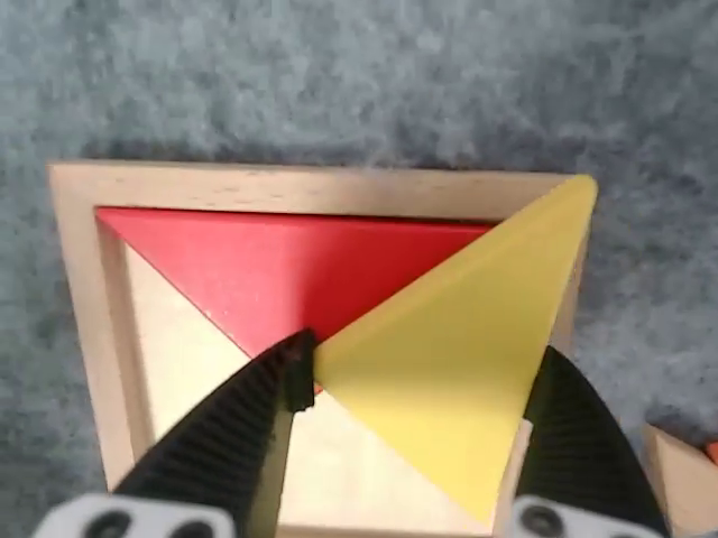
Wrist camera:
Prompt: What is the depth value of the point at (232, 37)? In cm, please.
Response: 11.1 centimeters

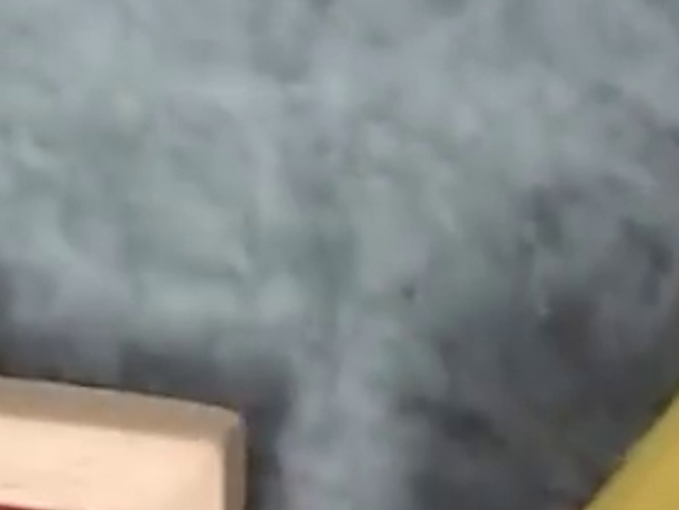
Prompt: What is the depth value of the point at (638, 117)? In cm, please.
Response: 9.7 centimeters

